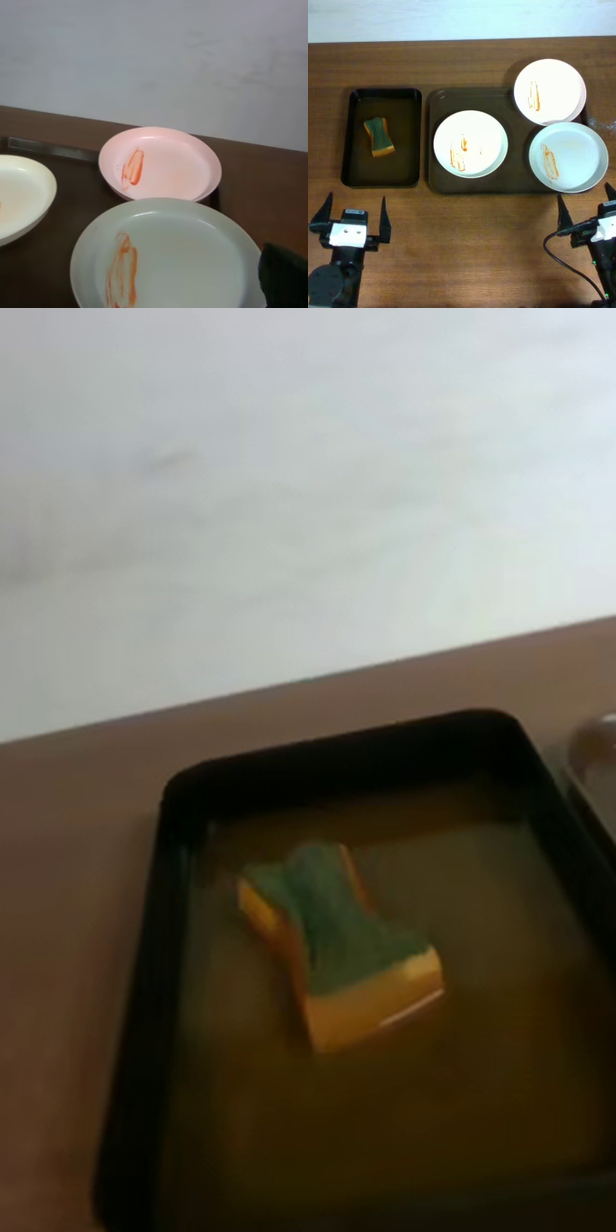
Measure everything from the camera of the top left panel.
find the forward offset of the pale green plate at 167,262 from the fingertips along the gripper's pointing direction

Around 153 millimeters forward.

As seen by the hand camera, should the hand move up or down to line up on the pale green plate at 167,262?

Down, in the image.

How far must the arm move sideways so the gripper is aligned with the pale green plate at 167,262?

From here, 44 millimeters right.

